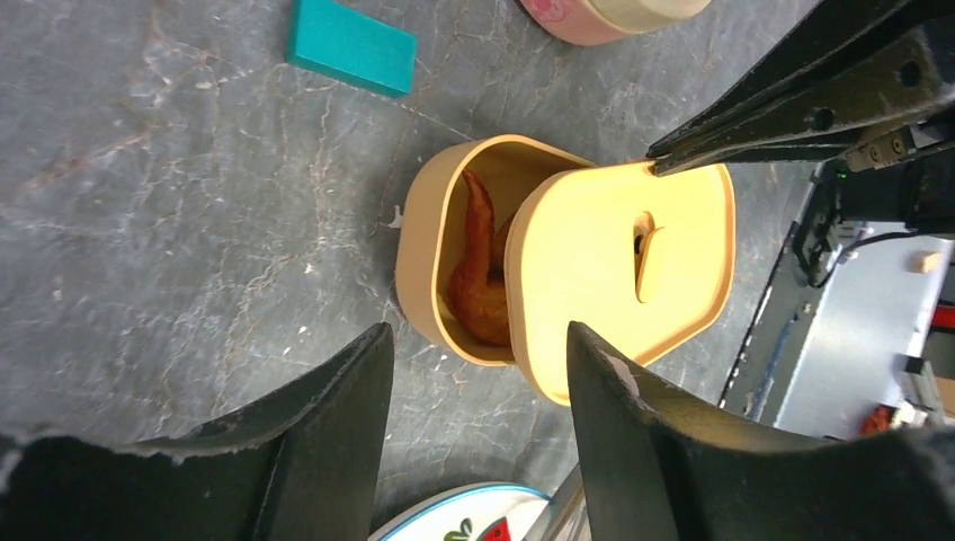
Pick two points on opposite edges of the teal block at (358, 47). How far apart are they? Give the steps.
Physical size ≈ 5.0 cm
Edge pixels: (291, 25), (412, 66)
Apparent size = √((412 - 291)² + (66 - 25)²) = 128 px
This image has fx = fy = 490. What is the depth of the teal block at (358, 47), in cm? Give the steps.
Distance from the camera = focal length × physical size / apparent size = 490 × 5.0 / 128 = 19.1 cm
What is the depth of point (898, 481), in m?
0.03
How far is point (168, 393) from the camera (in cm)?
18.1
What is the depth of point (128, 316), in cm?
17.1
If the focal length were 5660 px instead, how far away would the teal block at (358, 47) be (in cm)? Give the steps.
Distance from the camera = focal length × physical size / apparent size = 5660 × 5.0 / 128 = 221.1 cm
